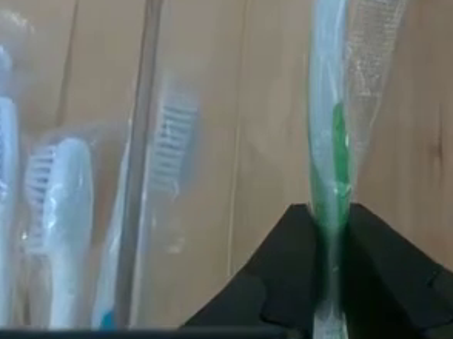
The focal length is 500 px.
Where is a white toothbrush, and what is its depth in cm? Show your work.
Pixel: (59, 182)
Endpoints: (28, 234), (90, 234)
Size in pixels = 90 - 28 = 62 px
Real size ≈ 1.7 cm
Depth = focal length × real size / size in pixels = 500 × 1.7 / 62 = 13.7 cm
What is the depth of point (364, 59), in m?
0.152
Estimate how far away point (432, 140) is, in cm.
15.5
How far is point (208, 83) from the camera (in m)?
0.154
